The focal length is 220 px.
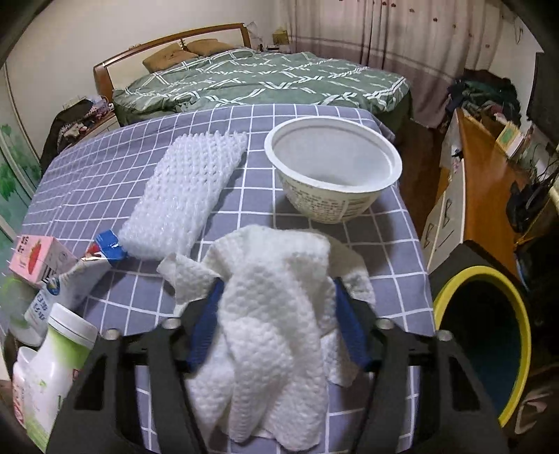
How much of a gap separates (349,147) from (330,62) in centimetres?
188.4

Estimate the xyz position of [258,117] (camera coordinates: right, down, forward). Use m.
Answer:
(-0.022, -0.135, 0.235)

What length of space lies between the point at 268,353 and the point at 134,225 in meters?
0.135

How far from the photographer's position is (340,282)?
0.101 m

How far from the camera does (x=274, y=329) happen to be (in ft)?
0.256

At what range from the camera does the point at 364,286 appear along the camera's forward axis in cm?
10.9

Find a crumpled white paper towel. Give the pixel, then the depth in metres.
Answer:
(273, 314), 0.079 metres

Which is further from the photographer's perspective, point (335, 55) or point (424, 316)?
point (335, 55)

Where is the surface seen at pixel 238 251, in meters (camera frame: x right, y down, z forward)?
(-0.019, 0.011, 0.103)

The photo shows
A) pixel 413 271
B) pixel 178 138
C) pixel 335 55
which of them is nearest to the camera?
pixel 413 271

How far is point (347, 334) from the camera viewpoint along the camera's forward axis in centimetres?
8.0

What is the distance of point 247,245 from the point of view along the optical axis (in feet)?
0.332

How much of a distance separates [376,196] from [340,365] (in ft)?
0.329

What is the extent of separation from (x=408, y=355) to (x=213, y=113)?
0.981 feet

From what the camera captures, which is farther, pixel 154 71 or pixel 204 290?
pixel 154 71

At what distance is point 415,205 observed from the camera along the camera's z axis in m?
1.233

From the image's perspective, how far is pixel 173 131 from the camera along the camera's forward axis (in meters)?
0.241

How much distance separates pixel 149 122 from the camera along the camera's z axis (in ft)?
0.821
